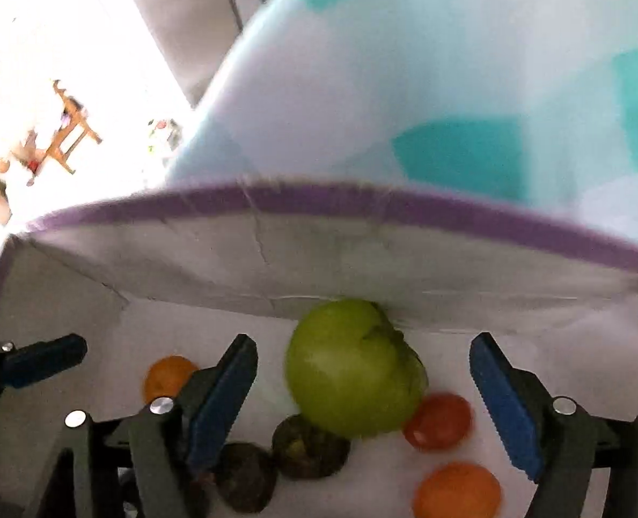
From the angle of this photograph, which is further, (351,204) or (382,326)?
(382,326)

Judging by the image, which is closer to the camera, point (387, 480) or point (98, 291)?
point (387, 480)

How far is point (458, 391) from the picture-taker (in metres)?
0.16

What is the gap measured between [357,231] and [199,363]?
14.7cm

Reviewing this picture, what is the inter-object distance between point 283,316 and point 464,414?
114mm

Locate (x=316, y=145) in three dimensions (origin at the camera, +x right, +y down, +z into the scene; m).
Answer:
(-0.002, -0.046, 0.127)

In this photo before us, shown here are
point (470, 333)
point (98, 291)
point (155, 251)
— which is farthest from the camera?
point (98, 291)

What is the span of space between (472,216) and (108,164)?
1702mm

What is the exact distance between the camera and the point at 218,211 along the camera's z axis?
0.364ft

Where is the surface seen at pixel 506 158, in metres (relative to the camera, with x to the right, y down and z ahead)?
(0.069, -0.038, 0.105)

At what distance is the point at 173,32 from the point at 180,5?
0.10 metres

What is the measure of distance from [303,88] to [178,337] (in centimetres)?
17.2

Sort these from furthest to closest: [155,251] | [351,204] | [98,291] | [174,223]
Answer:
[98,291], [155,251], [174,223], [351,204]

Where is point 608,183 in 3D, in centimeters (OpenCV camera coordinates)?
(12.5, -3.3, 10.0)

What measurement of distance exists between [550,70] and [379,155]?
76 mm

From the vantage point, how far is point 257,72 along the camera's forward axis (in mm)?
114

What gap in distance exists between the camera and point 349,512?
0.14 m

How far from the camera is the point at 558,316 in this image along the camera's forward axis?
0.13 meters

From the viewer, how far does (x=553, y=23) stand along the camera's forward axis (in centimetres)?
6.9

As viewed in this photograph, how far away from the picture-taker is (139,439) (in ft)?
0.20

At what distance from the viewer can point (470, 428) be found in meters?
0.14

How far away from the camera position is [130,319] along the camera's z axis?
0.22m

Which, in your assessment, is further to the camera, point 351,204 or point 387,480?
point 387,480
